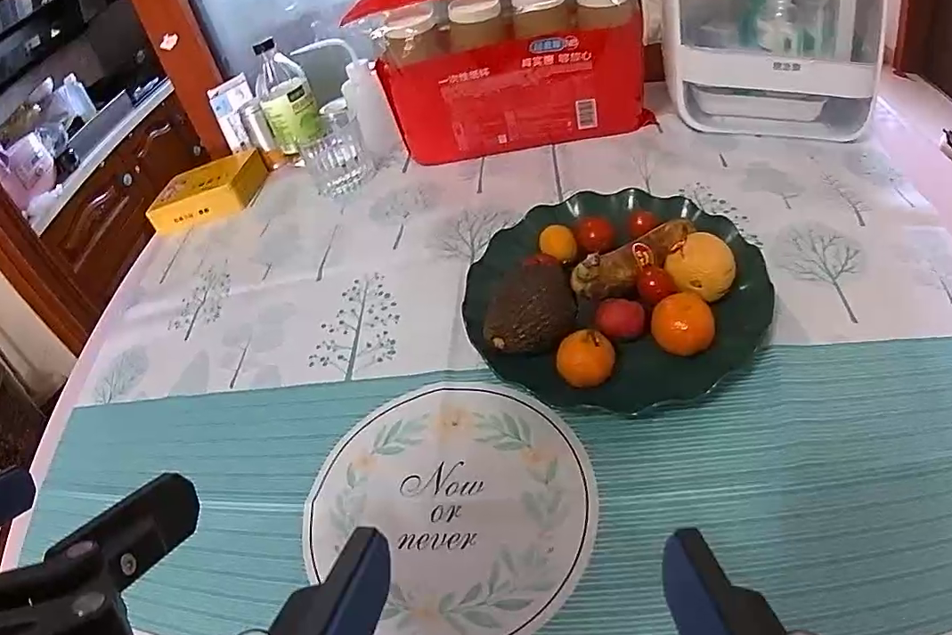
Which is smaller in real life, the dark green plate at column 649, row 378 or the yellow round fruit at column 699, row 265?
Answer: the yellow round fruit
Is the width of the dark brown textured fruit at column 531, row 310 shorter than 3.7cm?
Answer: no
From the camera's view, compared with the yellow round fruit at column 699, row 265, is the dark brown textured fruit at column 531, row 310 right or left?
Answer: left
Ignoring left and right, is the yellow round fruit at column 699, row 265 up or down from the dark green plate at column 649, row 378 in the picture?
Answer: up
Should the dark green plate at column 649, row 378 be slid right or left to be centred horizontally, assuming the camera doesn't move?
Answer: left
